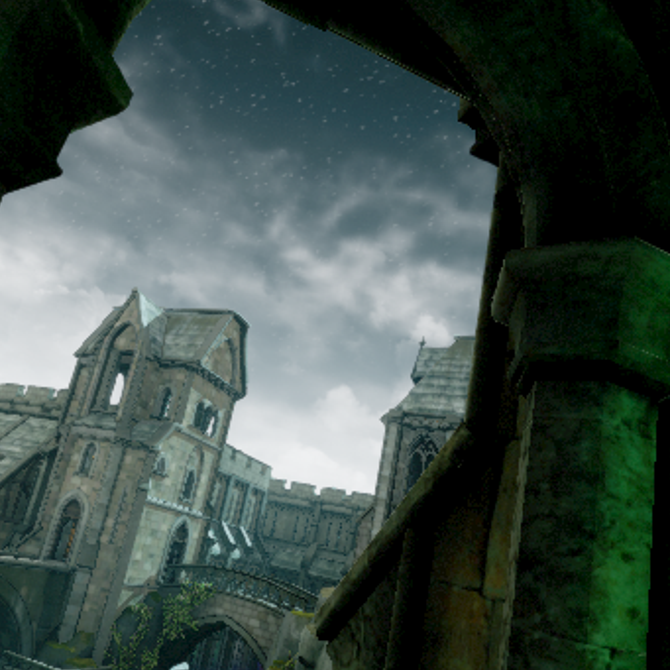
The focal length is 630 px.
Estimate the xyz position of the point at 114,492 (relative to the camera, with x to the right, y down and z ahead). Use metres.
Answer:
(-12.76, 9.14, 34.57)

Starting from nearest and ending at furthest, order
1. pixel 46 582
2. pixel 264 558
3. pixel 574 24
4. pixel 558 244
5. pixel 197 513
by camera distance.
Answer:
pixel 558 244
pixel 574 24
pixel 46 582
pixel 197 513
pixel 264 558

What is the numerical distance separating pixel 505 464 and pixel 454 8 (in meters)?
1.08

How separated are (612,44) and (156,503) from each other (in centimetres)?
3628

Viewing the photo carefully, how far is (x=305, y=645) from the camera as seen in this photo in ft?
71.6

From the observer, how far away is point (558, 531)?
1.19 m

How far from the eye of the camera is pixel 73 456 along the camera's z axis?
35.9 m

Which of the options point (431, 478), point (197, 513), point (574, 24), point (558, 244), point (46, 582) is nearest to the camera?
point (558, 244)

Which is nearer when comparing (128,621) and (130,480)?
(128,621)

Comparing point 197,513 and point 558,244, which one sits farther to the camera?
point 197,513

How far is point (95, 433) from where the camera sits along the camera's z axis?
3574 cm

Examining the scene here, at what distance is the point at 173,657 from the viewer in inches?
1386

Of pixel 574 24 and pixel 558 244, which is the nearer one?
pixel 558 244

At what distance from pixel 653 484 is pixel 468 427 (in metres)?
0.54

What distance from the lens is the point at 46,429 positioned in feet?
136

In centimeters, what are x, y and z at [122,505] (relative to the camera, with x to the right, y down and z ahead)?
(-1210, 976, 3396)

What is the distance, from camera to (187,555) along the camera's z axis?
37835mm

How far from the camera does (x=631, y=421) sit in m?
1.27

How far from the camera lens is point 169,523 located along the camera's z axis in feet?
118

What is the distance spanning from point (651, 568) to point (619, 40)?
1086 mm

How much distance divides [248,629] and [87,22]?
35734 mm

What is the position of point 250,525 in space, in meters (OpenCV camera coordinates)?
(-7.26, 16.10, 51.10)

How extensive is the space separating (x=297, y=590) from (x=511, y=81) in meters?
37.7
